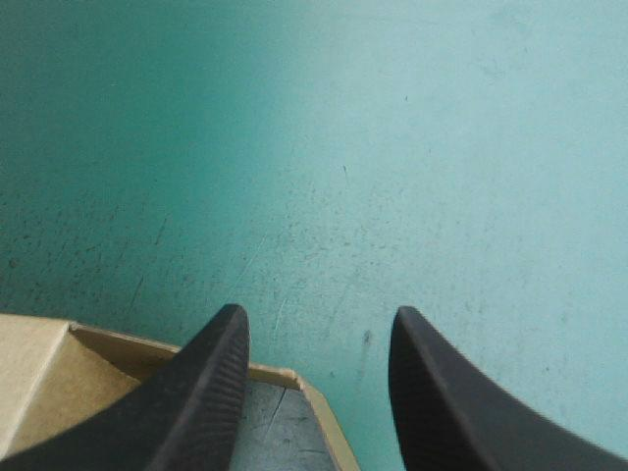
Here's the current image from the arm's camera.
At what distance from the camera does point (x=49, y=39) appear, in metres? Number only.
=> 0.502
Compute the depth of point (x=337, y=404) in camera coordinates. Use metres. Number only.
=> 0.366
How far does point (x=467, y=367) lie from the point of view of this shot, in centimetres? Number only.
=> 9.0
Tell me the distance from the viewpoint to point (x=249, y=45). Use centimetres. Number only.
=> 47.9
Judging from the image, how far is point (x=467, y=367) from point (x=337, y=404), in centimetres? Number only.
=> 29.9
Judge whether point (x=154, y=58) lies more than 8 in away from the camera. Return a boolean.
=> True
